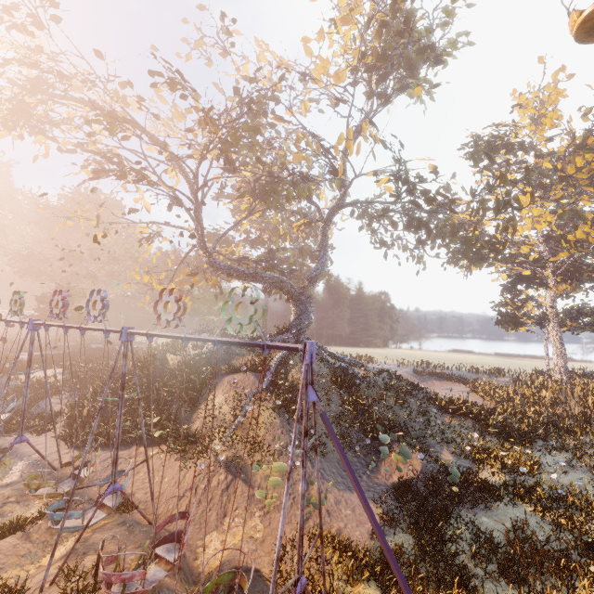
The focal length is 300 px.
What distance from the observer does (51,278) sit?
48.3m

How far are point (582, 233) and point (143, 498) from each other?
3533cm

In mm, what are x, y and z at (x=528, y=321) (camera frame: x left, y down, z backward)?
(-25169, 2673, -32281)

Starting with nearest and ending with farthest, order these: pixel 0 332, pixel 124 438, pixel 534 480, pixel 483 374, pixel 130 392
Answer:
1. pixel 534 480
2. pixel 124 438
3. pixel 130 392
4. pixel 483 374
5. pixel 0 332

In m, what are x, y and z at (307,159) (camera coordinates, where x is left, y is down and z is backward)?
(-0.48, -6.16, -13.27)

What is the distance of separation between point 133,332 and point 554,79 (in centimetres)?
4606

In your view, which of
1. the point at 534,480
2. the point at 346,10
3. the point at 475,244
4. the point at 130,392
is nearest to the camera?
the point at 534,480

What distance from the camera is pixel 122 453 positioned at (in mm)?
14367

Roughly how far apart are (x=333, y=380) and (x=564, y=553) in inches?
449

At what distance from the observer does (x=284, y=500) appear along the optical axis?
16.9 feet

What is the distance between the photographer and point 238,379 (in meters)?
17.3

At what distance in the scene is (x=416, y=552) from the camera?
9.13 metres

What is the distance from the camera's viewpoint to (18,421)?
1650 cm

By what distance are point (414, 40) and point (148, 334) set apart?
32.4 m

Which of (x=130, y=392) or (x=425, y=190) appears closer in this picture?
(x=130, y=392)

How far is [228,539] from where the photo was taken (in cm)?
980

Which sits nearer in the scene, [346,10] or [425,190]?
[425,190]

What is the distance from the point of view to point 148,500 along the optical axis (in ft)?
37.1

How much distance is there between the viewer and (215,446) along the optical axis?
12.6 metres

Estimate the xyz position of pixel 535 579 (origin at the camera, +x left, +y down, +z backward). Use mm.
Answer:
(-6444, 7620, -8008)

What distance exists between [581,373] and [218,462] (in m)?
40.7

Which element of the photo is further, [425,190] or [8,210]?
[8,210]

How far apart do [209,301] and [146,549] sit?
45.0 metres
